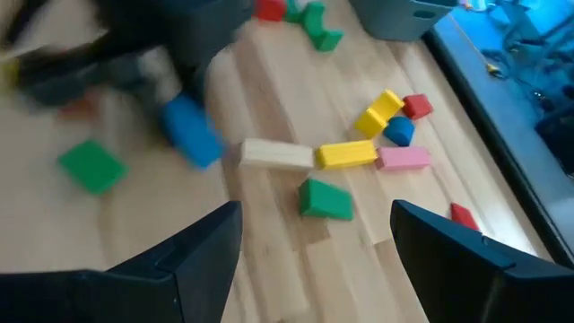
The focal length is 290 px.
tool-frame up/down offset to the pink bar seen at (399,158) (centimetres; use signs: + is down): 6.2
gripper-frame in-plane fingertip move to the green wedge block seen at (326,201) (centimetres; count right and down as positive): [2.0, 7.6]
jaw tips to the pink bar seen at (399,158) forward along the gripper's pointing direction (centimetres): 23.0
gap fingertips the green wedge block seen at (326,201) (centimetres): 16.9
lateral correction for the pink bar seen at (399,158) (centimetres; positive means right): 11.5
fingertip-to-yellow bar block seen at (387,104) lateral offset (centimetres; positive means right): 10.9
